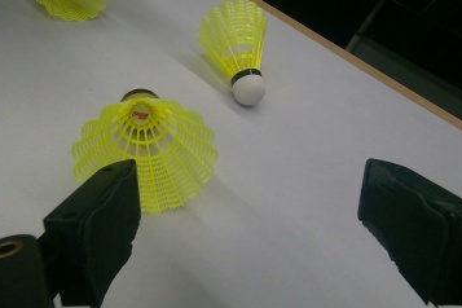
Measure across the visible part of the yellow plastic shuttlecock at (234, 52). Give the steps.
Actual span ≈ 4.9 cm
Edges: (205, 52), (261, 53)
Apparent span = √((261 - 205)² + (53 - 52)²) = 56 px
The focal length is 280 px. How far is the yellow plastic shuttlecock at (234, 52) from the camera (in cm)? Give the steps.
Distance from the camera = focal length × actual span / apparent span = 280 × 4.9 / 56 = 24.5 cm
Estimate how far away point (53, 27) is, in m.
0.230
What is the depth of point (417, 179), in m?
0.078
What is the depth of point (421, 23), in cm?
135.6
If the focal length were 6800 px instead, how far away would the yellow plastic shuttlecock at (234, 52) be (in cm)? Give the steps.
Distance from the camera = focal length × actual span / apparent span = 6800 × 4.9 / 56 = 595.0 cm
